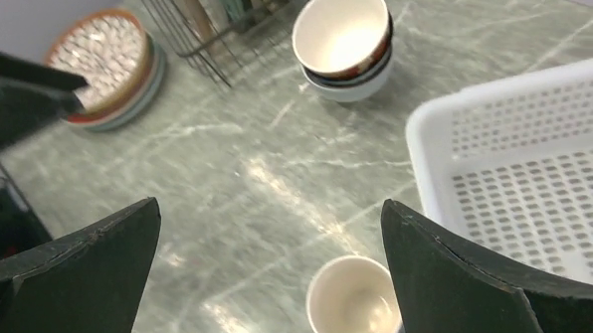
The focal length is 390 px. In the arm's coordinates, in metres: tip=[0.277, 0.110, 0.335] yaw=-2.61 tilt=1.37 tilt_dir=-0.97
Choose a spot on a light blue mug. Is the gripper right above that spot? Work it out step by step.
Light blue mug: pixel (352, 311)
Spot straight below the gripper: (370, 310)
Offset right in the image ≈ -0.019 m
Offset up in the image ≈ -0.001 m
Image right, in the arm's axes = (cos(yaw), sin(yaw)) = (cos(-2.61), sin(-2.61)) = (-0.862, -0.507)
Image up, in the arm's axes = (-sin(yaw), cos(yaw)) = (0.507, -0.862)
Move = offset right · image right + offset up · image up = -0.019 · (-0.862, -0.507) + (-0.001) · (0.507, -0.862) = (0.016, 0.010) m
Target = tip + move = (0.277, 0.110) + (0.016, 0.010) = (0.293, 0.120) m
Distance to move = √(0.016² + 0.010²) = 0.019 m
Lined up (within 0.02 m)? 0.019 < 0.02, so yes
